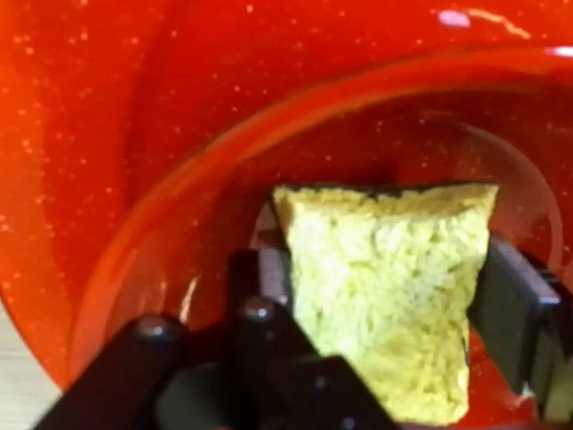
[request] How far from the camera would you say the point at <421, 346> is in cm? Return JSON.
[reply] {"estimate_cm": 16}
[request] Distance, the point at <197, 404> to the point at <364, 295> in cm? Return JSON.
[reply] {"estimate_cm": 5}
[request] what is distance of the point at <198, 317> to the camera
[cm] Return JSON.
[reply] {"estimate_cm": 19}
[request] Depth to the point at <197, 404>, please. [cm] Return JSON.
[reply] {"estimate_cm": 12}
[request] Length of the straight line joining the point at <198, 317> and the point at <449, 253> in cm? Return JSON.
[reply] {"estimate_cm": 7}
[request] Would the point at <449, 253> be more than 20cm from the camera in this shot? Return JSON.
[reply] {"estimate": false}
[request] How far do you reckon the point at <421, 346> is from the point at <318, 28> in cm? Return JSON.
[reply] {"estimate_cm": 8}
